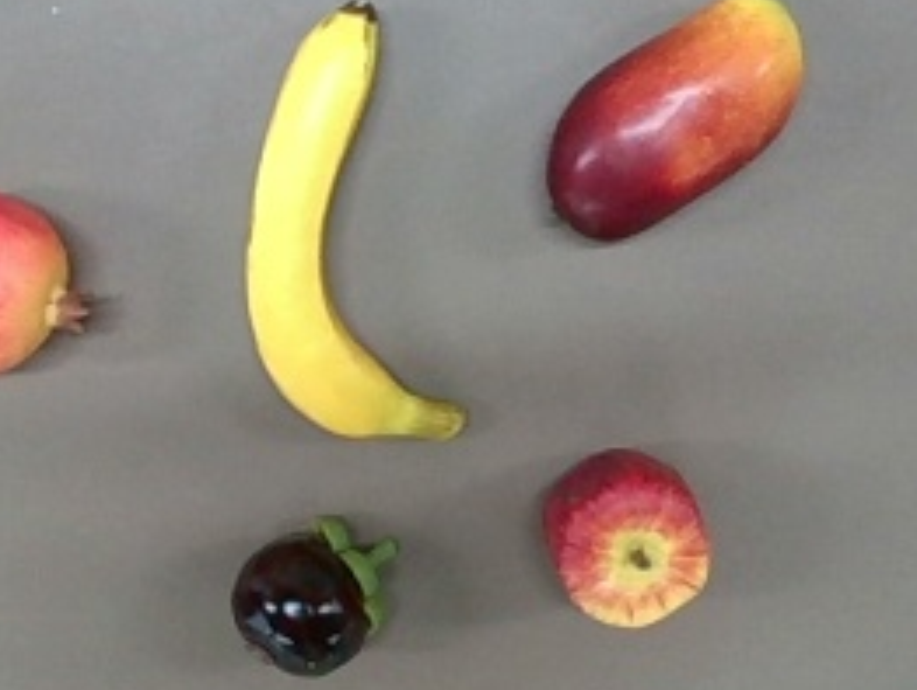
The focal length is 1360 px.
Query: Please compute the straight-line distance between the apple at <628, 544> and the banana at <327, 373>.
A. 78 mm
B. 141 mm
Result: B. 141 mm
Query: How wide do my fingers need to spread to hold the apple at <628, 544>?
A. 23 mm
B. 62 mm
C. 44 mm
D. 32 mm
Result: B. 62 mm
